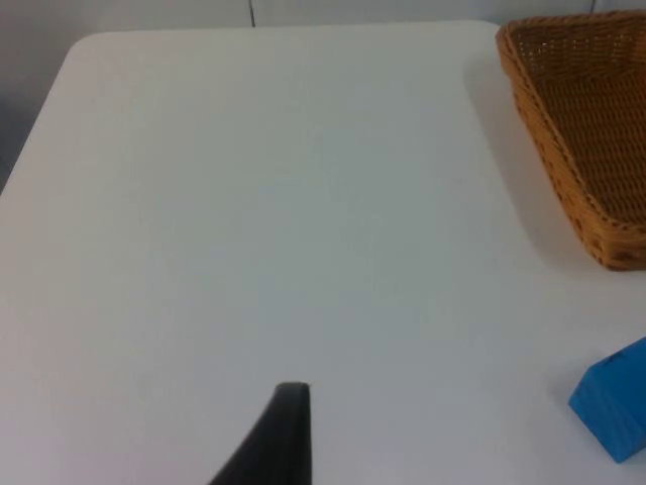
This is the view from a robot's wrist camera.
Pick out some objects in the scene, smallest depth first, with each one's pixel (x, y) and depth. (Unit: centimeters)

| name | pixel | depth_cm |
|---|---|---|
| blue box | [610, 398] | 37.5 |
| brown wicker basket | [578, 82] | 63.5 |

